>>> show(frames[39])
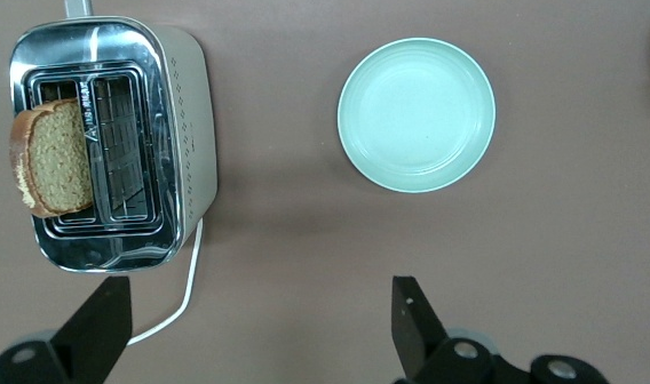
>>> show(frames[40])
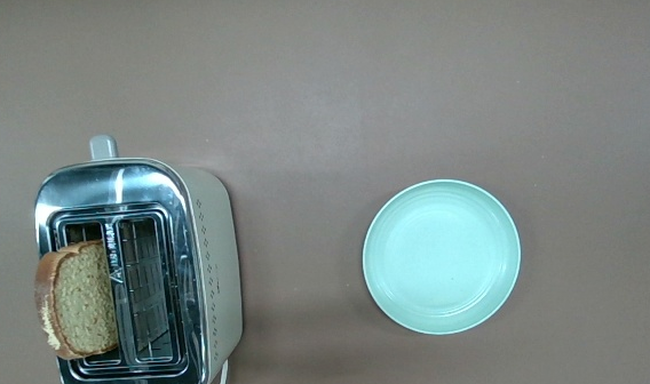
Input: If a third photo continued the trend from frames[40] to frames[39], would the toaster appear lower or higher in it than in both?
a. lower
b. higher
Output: b
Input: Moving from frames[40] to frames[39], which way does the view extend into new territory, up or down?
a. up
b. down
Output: b
